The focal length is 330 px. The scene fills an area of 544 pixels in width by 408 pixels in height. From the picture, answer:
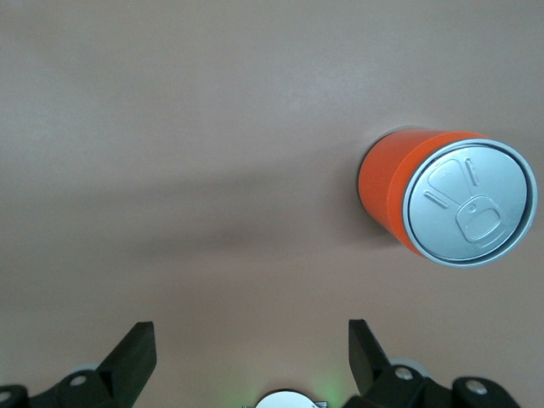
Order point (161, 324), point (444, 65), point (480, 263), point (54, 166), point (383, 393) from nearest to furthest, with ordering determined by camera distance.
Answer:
point (383, 393) → point (480, 263) → point (444, 65) → point (54, 166) → point (161, 324)

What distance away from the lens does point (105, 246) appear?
643mm

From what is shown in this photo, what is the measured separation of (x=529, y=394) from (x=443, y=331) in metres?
0.248

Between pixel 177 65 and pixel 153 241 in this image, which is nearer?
pixel 177 65

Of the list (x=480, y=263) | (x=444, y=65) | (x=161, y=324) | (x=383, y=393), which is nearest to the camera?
(x=383, y=393)

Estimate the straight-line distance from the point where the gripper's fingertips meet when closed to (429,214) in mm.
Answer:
322

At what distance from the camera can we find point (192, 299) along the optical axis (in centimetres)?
66.7

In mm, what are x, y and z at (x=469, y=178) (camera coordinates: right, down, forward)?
(237, -32, 396)

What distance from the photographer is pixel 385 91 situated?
1.853ft

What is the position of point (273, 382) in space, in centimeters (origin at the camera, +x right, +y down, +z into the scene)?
(-0.2, 38.5, 71.2)

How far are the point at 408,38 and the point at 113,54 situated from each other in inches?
19.71

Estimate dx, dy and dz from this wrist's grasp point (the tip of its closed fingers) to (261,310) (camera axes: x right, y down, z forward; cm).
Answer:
(-1.5, 15.5, 50.6)

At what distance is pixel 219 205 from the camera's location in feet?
2.031

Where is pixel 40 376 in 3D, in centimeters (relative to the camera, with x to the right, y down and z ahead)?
(-51.7, 37.8, 72.1)

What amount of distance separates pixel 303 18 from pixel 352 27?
0.269ft

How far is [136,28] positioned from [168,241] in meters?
0.381

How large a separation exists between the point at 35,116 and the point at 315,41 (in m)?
0.514

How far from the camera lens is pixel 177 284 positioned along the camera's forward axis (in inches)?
25.99

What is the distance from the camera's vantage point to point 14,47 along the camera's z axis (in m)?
0.560

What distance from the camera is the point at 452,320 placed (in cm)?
66.7

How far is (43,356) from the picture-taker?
709 millimetres

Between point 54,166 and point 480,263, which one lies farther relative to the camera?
point 54,166

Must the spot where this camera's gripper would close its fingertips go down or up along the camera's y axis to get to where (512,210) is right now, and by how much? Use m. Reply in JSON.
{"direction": "up", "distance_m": 0.053}

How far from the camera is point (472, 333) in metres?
0.672

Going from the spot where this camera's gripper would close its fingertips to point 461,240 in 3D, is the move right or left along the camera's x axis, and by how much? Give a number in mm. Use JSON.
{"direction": "right", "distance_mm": 248}

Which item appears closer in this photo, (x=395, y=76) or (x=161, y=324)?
(x=395, y=76)

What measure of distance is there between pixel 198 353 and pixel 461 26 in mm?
787
